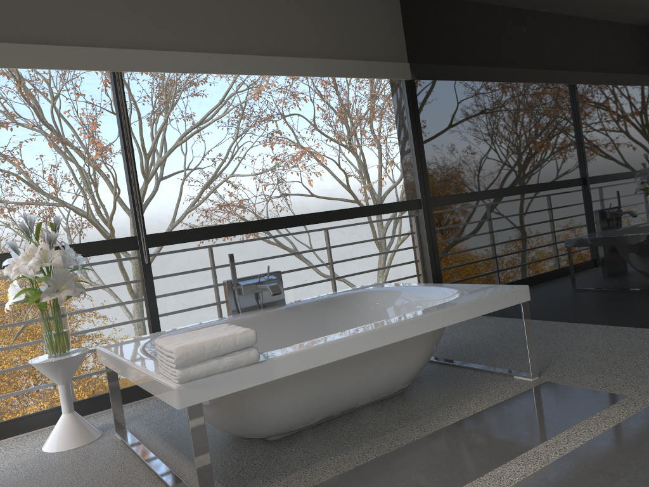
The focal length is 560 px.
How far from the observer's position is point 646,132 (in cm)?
353

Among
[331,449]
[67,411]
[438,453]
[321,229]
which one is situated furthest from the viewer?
[321,229]

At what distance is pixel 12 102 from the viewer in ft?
17.1

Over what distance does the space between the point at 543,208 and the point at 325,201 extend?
2734 millimetres

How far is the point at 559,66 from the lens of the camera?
156 inches

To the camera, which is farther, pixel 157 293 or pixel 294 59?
pixel 157 293

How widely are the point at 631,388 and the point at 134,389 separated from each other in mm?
2926

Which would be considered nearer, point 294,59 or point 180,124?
point 294,59

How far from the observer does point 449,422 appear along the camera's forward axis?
2.58m

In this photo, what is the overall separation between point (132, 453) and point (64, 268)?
1.05 meters

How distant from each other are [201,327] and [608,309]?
2.75 m

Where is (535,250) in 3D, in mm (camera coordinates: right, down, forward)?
(1619, 94, 4318)

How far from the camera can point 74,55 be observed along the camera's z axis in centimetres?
359

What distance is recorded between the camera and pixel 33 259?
2.86 m

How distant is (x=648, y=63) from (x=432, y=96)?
185 cm

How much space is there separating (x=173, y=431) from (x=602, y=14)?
3.66 meters

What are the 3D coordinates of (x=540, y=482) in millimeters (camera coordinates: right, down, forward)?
(741, 841, 1930)

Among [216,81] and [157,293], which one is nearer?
[157,293]

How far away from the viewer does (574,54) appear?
385 cm

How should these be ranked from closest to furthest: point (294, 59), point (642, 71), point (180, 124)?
point (642, 71) < point (294, 59) < point (180, 124)

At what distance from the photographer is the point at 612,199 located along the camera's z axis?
376 cm

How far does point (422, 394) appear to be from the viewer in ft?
9.91

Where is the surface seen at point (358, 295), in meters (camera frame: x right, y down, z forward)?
(0.23, 0.38, 3.75)
